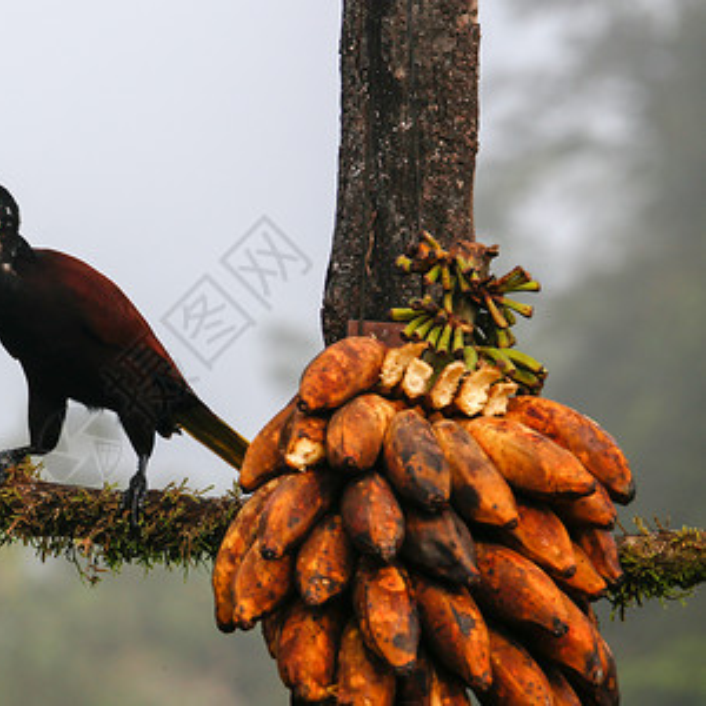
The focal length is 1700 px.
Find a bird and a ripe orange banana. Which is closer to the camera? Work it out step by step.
Bird: at (71, 340), depth ≈ 195.2 cm
Ripe orange banana: at (236, 556), depth ≈ 138.1 cm
Depths: 138.1 < 195.2
Closer: ripe orange banana
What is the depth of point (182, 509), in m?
1.82
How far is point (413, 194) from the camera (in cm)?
163.3
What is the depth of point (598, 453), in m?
1.39
